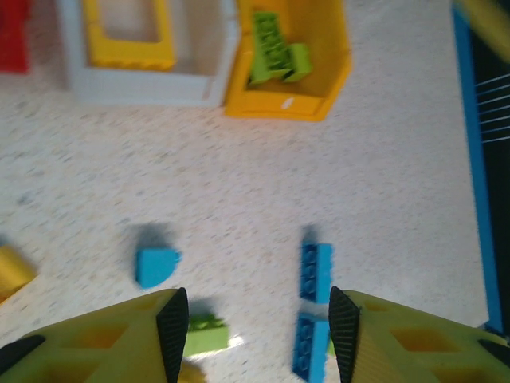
Q: How much reach is still needed along the approach axis to get level with the yellow lego at pixel [108, 52] in mm?
A: 190 mm along the approach axis.
Q: Does the green brick at pixel [208, 331] lie closer than 250 mm to the tips of the claw? (Y/N)
A: Y.
Q: What lateral and vertical jog brings the TCP onto the line toward the white bin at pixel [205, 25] in mm?
A: The move is 49 mm to the left and 79 mm up.
Q: What left-right shift would put the TCP in line with the blue brick at pixel [315, 254] in mm?
A: From here, 61 mm to the right.
